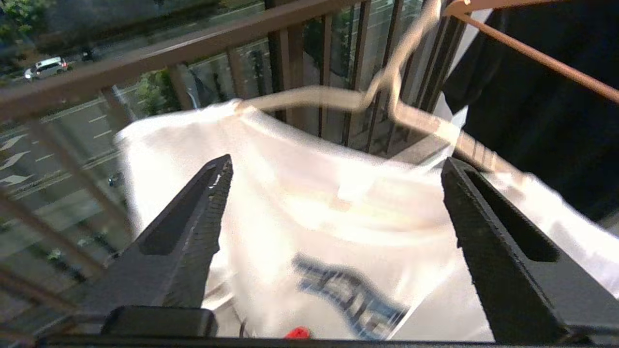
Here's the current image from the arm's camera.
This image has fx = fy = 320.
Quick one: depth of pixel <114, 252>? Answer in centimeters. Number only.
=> 86.1
